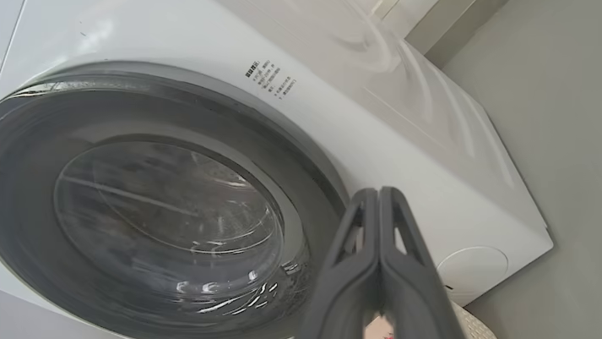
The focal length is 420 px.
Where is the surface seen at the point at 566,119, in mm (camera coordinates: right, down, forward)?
(475, -87, 679)

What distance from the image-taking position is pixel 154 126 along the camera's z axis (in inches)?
17.89

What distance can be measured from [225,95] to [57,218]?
11.86 inches

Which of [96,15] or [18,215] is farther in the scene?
[18,215]

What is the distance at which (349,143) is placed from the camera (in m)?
0.47

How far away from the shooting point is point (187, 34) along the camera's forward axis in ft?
1.37

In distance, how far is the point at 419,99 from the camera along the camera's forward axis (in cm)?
54.9

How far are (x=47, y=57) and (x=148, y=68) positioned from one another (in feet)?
0.38

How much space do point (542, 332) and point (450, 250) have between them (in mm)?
172

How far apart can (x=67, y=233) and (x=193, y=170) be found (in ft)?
0.61

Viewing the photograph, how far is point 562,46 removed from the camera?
2.530ft

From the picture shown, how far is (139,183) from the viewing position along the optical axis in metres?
0.58

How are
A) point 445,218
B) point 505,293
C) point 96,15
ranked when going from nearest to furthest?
point 96,15
point 445,218
point 505,293

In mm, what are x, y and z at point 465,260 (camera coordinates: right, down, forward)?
(222, 124, 548)

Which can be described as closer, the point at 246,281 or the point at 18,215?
the point at 18,215

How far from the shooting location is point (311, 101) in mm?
441

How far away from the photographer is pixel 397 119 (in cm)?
46.6

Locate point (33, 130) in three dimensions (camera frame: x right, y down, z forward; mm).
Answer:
(-275, -42, 467)

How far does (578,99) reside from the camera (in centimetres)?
67.8

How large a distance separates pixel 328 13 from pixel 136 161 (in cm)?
30.8

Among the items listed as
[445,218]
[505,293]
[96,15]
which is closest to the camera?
[96,15]

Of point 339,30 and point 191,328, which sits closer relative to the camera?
point 339,30

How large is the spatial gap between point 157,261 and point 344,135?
0.38m
